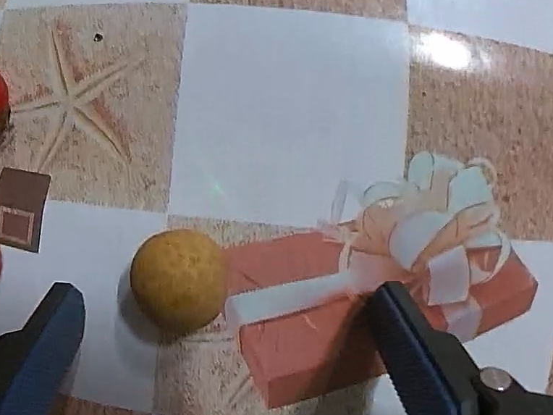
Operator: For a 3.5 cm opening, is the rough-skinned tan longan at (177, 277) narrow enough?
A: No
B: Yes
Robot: B
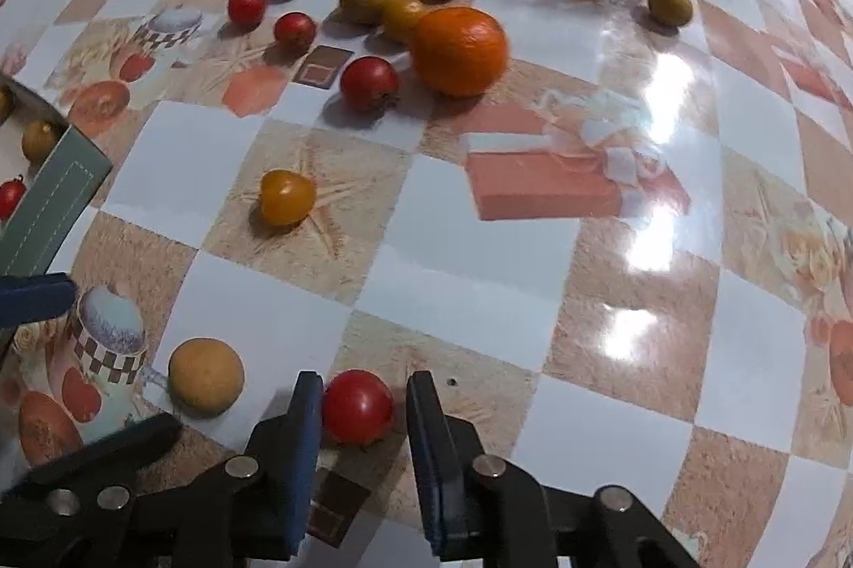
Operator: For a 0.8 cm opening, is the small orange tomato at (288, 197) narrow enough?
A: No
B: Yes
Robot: A
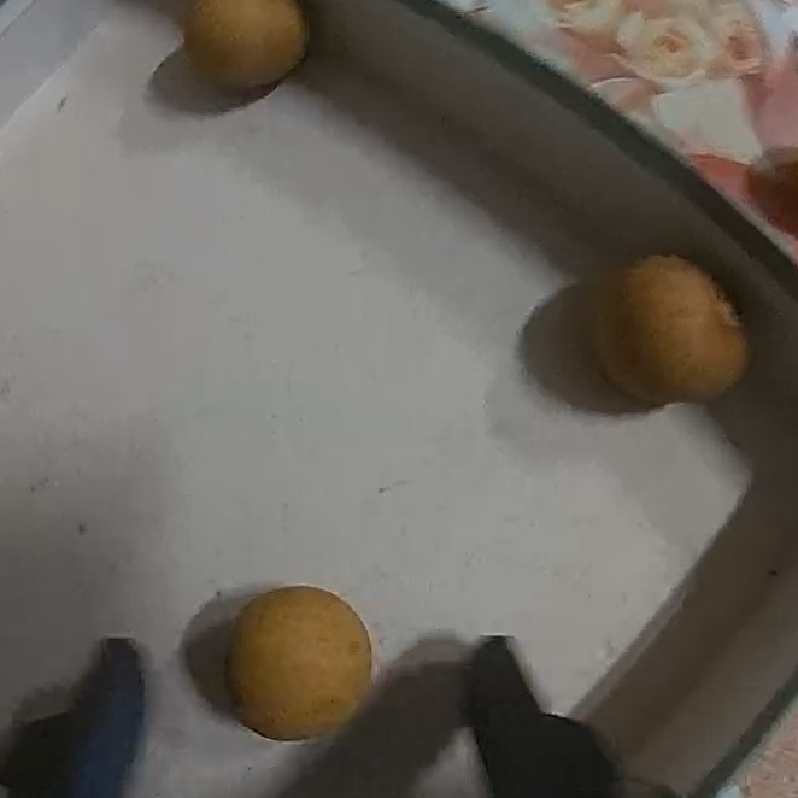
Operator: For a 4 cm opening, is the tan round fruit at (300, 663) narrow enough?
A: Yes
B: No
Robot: A
